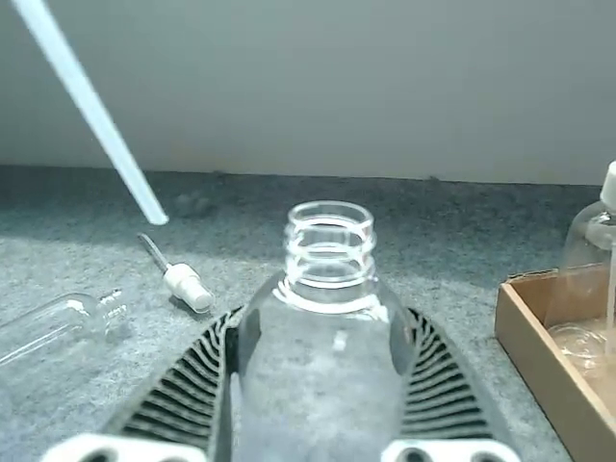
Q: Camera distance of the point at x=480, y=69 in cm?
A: The depth is 40.1 cm.
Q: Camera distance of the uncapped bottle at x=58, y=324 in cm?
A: The depth is 32.3 cm.
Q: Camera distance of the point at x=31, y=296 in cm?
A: The depth is 35.4 cm.
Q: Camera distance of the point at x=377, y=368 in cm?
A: The depth is 10.2 cm.
